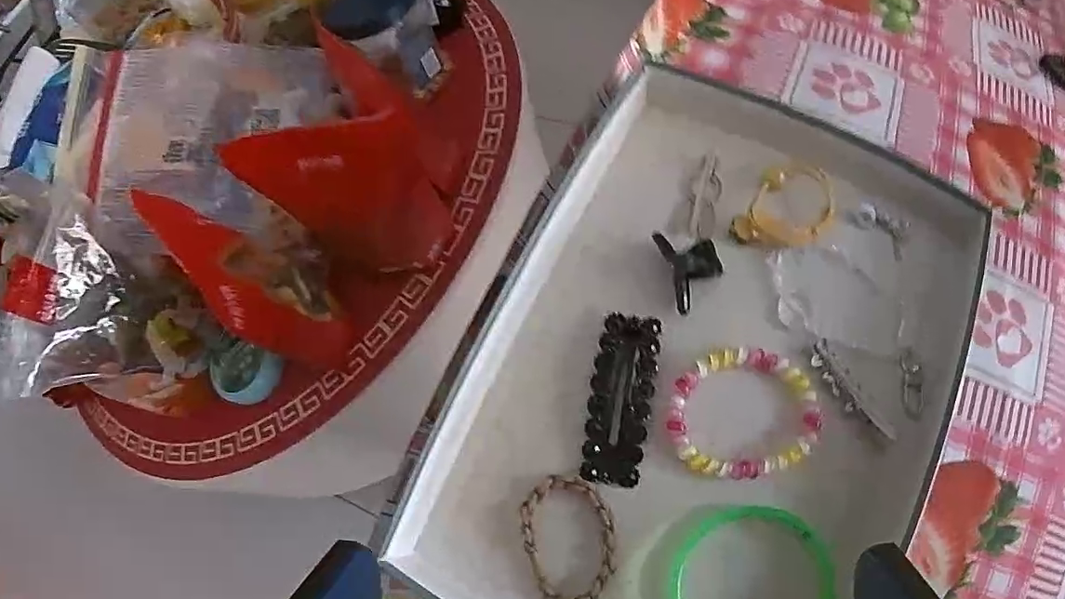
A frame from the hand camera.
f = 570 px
Q: Can you estimate how long the black beaded hair clip seen at <622, 381> is (cm)?
A: 7.7 cm.
Q: Determine whether the black beaded hair clip seen at <622, 381> is narrower than 1.6 cm. True or false?
A: False.
Q: Tell me the distance from the viewpoint to the shallow white tray. (Unit: cm)
A: 26.6 cm.
